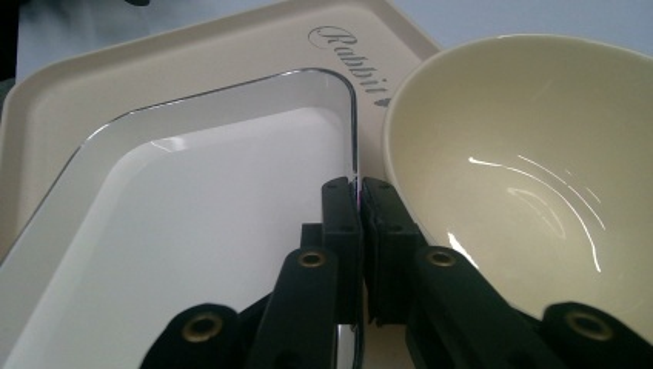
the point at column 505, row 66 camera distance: 14.4 cm
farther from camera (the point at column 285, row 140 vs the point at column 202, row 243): The point at column 285, row 140
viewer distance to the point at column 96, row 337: 13.3 cm
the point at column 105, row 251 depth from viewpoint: 16.6 cm
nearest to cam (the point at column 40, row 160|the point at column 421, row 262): The point at column 421, row 262
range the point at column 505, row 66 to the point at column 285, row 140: 11.6 cm
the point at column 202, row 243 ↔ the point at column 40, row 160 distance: 12.0 cm
